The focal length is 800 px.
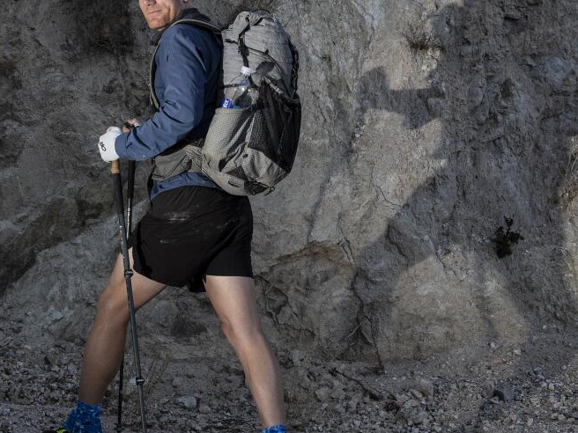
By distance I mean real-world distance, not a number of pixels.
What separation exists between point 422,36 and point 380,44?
321 millimetres

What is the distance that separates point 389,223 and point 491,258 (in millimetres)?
791

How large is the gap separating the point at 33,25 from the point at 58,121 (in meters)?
0.67

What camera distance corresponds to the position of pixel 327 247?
17.9 feet

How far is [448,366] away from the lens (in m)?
5.38

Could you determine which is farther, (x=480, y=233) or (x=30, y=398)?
(x=480, y=233)

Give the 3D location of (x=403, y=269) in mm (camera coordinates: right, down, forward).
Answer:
(784, 365, 5549)

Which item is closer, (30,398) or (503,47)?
(30,398)

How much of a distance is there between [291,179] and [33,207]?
69.0 inches

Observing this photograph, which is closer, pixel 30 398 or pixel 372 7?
pixel 30 398

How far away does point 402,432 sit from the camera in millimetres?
4801

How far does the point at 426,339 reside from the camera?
5.51 meters

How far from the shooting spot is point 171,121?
347cm

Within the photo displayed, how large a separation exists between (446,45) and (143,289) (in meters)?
3.21

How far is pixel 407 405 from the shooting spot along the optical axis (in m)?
5.01

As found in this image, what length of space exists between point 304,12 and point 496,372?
2814mm

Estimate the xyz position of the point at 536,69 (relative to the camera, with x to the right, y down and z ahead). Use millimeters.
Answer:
(1899, -1128, 6140)

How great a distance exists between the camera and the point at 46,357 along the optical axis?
203 inches

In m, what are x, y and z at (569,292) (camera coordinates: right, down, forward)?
(2.00, 0.54, 5.77)

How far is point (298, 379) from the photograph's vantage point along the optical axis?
206 inches

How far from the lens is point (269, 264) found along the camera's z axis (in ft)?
17.8
